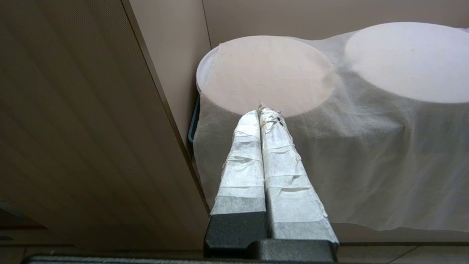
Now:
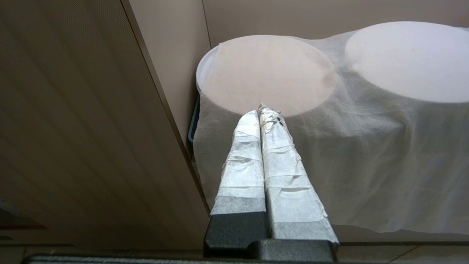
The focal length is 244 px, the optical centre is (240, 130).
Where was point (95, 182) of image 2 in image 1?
[95, 183]
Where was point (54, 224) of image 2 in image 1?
[54, 224]
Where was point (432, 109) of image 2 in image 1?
[431, 109]
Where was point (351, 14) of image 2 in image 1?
[350, 14]
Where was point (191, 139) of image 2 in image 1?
[191, 139]
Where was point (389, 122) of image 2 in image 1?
[389, 122]
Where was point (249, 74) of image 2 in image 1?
[249, 74]
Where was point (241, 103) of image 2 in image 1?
[241, 103]
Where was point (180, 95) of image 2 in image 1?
[180, 95]
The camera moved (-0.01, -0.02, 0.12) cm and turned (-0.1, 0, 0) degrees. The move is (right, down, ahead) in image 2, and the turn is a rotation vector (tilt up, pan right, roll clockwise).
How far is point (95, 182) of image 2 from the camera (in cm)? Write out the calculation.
In image 1: (95, 183)
Lens distortion: small
Without the rotation = (95, 183) rotated by (0.1, 0, 0) degrees = (95, 183)
Shift in y = 183 - 182 = 1 px, too small to triangulate
Estimated depth: about 54.6 cm
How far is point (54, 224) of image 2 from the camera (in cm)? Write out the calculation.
In image 1: (54, 224)
Lens distortion: small
Without the rotation = (54, 224) rotated by (0.1, 0, 0) degrees = (54, 224)
Shift in x = 54 - 54 = 0 px, too small to triangulate
Estimated depth: about 71.6 cm
